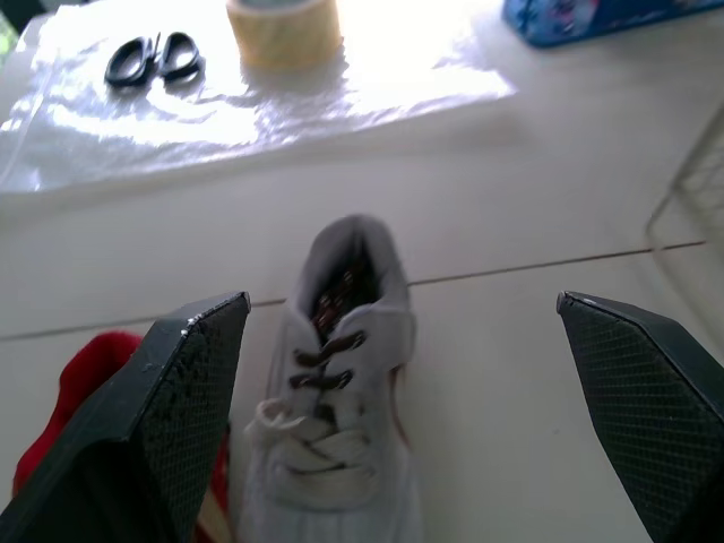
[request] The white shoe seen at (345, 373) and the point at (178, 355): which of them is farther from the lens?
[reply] white shoe seen at (345, 373)
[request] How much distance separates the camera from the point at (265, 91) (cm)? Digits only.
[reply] 37.9
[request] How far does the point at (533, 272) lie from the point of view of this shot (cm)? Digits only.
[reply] 25.1
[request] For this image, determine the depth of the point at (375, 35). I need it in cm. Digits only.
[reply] 41.3
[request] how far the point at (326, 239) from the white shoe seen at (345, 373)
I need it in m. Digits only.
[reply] 0.068
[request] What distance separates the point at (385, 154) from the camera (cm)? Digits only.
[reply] 32.0
